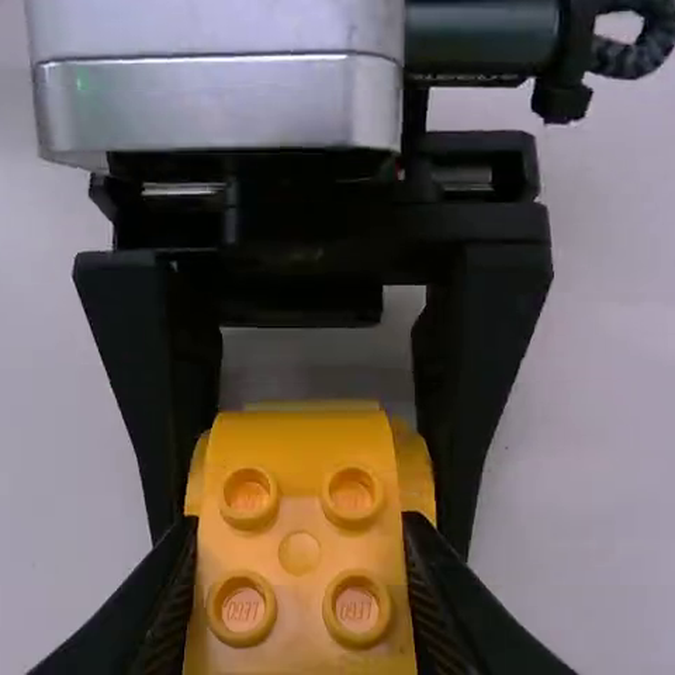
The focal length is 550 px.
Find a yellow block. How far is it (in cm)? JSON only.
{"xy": [297, 502], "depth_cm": 8.9}
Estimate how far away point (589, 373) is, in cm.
17.6
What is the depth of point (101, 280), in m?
0.109
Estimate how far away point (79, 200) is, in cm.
24.6
